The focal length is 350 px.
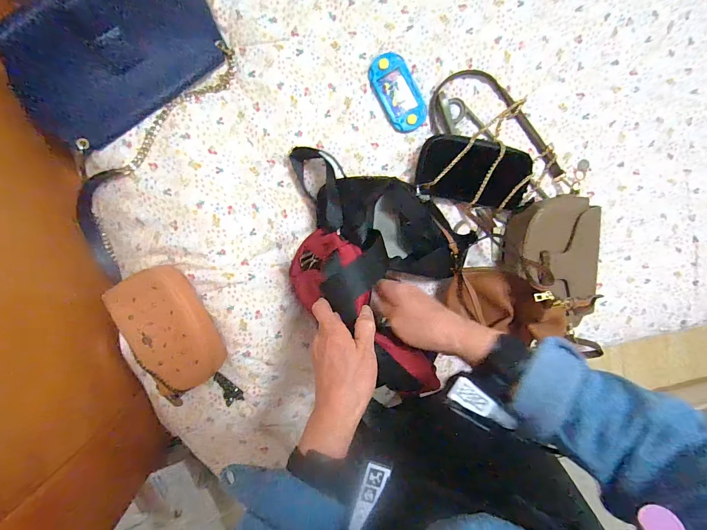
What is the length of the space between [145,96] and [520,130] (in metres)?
0.615

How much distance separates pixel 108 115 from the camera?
508 mm

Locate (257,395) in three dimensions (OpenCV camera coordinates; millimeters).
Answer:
(-169, 230, 611)

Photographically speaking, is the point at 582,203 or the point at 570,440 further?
the point at 582,203

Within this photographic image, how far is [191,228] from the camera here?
54.0 centimetres

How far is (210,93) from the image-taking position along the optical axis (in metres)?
0.563

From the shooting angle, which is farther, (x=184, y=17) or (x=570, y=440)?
(x=184, y=17)

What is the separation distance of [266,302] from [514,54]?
0.591 meters

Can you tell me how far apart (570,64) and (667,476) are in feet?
2.039

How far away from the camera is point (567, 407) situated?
30.4cm

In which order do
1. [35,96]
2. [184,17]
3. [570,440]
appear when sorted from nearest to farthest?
[570,440] < [35,96] < [184,17]

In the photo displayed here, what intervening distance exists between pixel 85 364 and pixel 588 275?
0.859m

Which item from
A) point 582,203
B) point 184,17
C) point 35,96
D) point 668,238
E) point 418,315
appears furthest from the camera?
point 668,238

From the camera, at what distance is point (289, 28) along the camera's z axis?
56.2 cm

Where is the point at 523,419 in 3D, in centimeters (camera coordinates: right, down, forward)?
(16.3, 14.8, 33.3)

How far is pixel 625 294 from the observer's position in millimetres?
682

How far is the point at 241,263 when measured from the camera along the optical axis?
1.841ft

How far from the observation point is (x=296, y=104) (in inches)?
22.88

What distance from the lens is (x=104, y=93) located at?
1.616 ft

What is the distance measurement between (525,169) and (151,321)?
2.172 feet

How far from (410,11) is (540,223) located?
0.408 meters

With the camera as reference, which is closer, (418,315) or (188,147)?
(418,315)

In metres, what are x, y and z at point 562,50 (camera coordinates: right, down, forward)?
(0.353, -0.363, 0.588)
